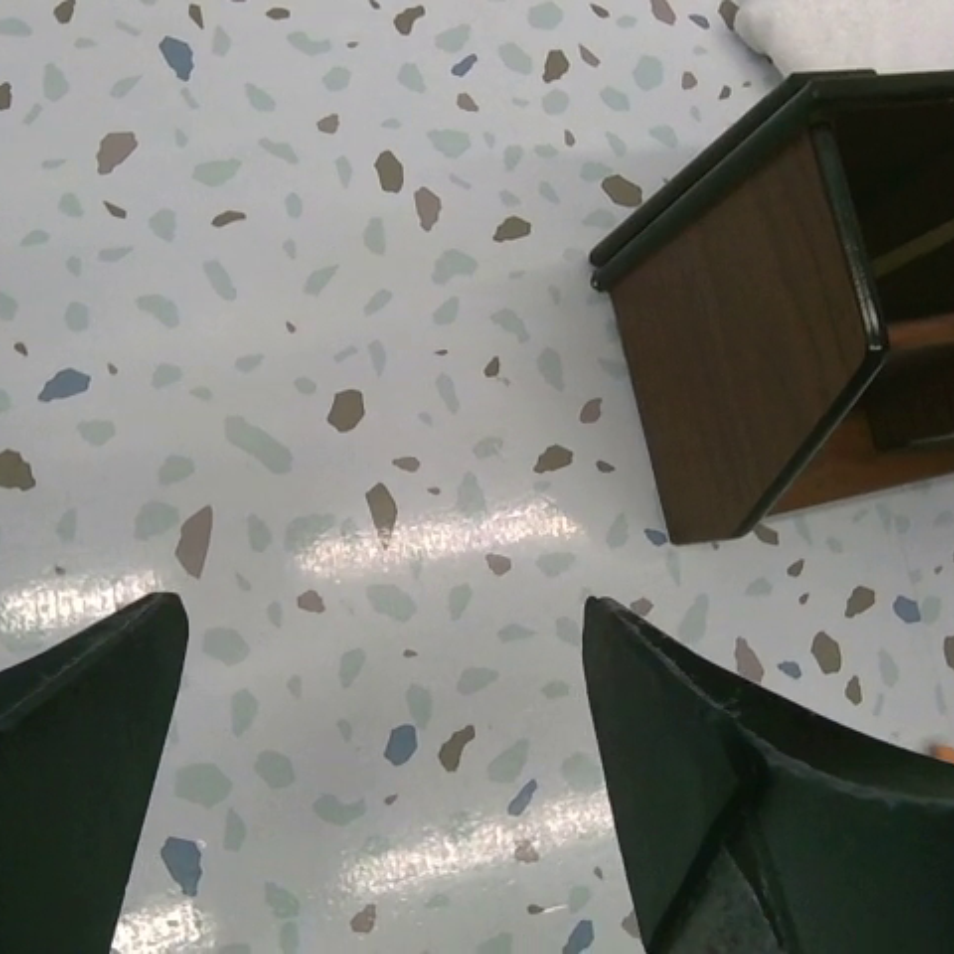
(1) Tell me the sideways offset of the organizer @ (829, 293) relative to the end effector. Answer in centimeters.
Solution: right 13.0cm
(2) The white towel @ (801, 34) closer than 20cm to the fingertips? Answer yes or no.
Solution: no
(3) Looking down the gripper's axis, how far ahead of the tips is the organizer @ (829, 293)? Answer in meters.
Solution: 0.114m
